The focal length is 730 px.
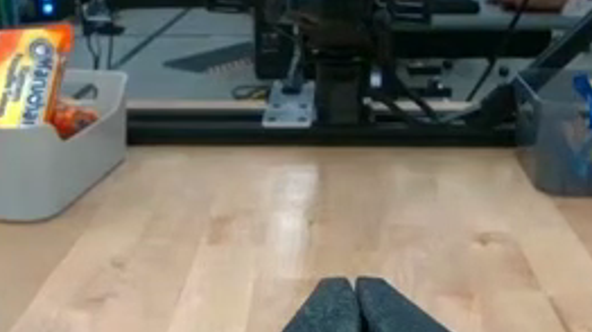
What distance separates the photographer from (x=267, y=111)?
78.2 cm

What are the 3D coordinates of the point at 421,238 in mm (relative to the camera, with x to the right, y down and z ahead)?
(92, 54, 540)

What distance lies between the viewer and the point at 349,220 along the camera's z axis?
22.52 inches

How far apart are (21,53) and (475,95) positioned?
529 mm

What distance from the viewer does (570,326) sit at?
0.424 meters

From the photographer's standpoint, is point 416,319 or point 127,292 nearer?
point 416,319

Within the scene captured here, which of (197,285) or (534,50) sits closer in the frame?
(197,285)

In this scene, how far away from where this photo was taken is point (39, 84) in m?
0.589

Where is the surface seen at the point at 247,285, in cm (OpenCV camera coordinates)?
(-3.2, 7.8, 47.4)

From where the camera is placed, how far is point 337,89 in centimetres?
74.5

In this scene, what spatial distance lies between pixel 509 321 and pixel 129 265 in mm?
253

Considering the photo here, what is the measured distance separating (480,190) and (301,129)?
0.199 meters

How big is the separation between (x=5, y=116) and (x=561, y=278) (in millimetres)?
426

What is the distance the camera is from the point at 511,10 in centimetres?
110.0

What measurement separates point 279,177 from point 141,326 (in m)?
0.259

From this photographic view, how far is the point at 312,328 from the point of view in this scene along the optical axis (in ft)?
0.283

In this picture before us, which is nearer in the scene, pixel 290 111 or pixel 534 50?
pixel 290 111

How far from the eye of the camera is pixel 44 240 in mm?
540

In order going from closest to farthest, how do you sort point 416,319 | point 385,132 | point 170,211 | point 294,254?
point 416,319
point 294,254
point 170,211
point 385,132

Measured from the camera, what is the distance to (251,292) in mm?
464

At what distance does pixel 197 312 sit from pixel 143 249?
10.1 cm

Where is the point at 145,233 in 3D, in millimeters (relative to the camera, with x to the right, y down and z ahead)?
(-114, 52, 552)

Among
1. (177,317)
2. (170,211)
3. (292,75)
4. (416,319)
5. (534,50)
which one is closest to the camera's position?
(416,319)
